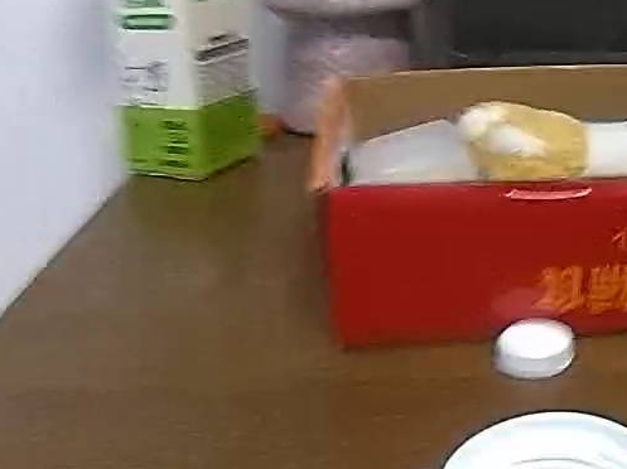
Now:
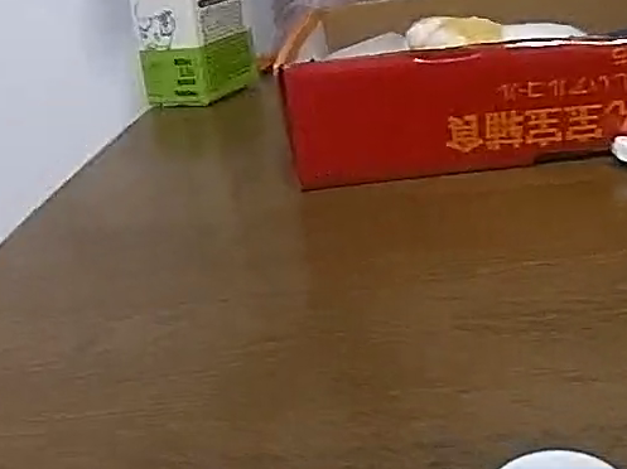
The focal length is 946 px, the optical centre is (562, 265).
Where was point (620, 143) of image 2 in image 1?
out of view
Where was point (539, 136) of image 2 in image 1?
out of view
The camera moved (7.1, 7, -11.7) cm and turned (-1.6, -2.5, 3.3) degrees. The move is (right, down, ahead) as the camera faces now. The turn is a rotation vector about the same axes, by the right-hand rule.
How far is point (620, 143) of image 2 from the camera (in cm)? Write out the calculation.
In image 1: out of view, so can't triangulate
Depth ~ 50.5 cm
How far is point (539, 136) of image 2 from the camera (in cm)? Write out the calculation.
In image 1: out of view, so can't triangulate
Depth ~ 51.6 cm
